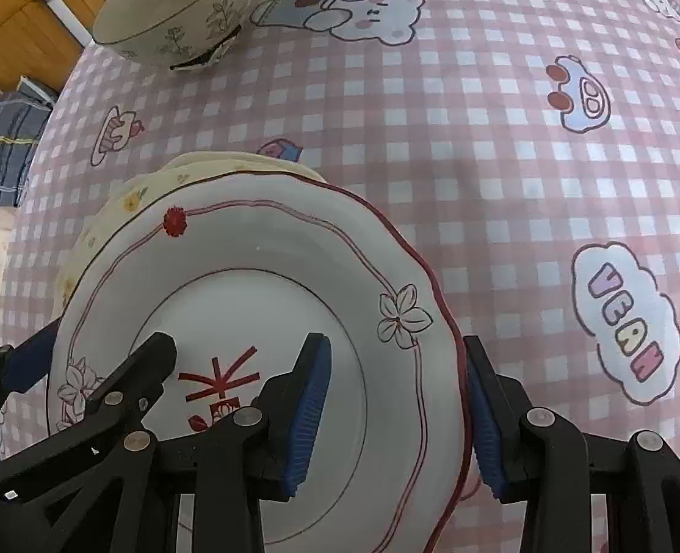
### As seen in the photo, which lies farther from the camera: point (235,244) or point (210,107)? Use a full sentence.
Given point (235,244) and point (210,107), the farther one from the lens is point (210,107).

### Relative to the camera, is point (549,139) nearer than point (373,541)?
No.

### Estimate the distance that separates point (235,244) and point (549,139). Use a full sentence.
Point (235,244) and point (549,139) sit about 0.179 m from each other.

